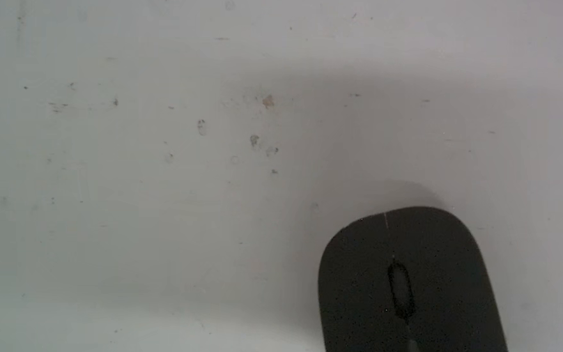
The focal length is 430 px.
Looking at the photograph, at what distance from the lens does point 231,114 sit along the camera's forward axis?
6.77 inches

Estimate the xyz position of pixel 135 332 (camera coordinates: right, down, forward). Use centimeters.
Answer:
(-5.5, 5.8, 17.7)

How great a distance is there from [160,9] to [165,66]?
2.1cm

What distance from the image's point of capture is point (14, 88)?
0.657ft

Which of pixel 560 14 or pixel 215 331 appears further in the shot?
pixel 215 331

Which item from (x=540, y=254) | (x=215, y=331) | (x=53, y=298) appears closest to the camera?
(x=540, y=254)

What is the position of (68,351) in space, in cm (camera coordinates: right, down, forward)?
(-8.3, 6.7, 18.5)

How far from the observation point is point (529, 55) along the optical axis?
0.463ft

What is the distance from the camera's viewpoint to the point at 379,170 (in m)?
0.15

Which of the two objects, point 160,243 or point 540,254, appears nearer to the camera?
point 540,254

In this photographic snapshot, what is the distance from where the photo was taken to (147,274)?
6.98 inches

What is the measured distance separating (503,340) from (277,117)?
10.8 cm

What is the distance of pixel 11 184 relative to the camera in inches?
7.77

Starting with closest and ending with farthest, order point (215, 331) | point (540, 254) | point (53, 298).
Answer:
point (540, 254) → point (215, 331) → point (53, 298)

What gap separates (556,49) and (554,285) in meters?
0.08

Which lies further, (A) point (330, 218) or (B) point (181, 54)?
(B) point (181, 54)

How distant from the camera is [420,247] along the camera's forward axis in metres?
0.13

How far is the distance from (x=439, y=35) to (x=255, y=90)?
0.07 meters

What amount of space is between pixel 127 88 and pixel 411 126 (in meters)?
0.11

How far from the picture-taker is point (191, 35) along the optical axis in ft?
0.59

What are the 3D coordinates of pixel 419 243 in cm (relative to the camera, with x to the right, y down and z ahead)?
(4.5, 2.1, 13.2)

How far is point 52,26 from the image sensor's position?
0.647 feet

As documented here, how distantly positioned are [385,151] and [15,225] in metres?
0.15
